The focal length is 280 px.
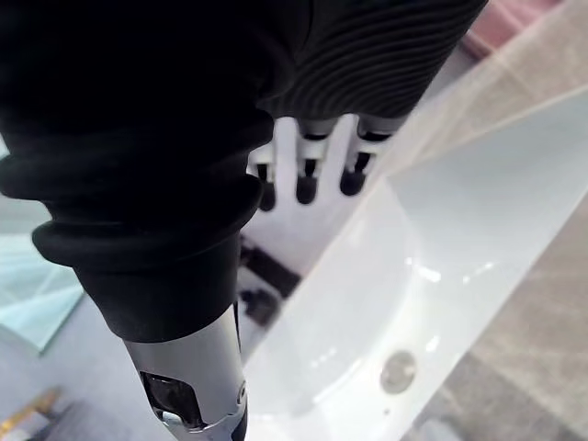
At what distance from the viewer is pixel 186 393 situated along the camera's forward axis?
0.096m

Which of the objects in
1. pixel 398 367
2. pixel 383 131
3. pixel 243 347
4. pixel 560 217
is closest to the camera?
pixel 383 131

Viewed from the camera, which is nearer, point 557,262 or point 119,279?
point 119,279

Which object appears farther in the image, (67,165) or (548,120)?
(548,120)

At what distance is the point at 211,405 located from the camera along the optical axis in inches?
4.19

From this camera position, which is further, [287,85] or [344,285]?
[344,285]

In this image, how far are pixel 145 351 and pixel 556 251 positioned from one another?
319 millimetres

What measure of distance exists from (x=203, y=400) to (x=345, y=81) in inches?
4.48

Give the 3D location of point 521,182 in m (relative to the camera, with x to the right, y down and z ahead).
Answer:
(0.211, -0.045, 0.247)

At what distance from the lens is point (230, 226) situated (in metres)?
0.067

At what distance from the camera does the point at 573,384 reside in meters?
0.220

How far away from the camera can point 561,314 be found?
243 mm

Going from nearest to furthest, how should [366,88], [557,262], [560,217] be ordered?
[366,88]
[560,217]
[557,262]

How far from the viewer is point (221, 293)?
3.03 inches

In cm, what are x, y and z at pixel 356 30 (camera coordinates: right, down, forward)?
(1.4, -4.0, 5.5)

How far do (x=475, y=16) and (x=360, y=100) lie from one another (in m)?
0.034

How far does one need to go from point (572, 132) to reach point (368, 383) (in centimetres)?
33.5

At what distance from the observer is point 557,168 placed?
0.211m

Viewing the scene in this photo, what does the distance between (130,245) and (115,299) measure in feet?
0.058

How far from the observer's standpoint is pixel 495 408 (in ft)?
0.834

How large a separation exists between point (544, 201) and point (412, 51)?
20.3 cm

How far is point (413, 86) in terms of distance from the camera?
0.248 feet

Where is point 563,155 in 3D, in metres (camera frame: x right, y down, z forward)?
(0.208, -0.058, 0.204)
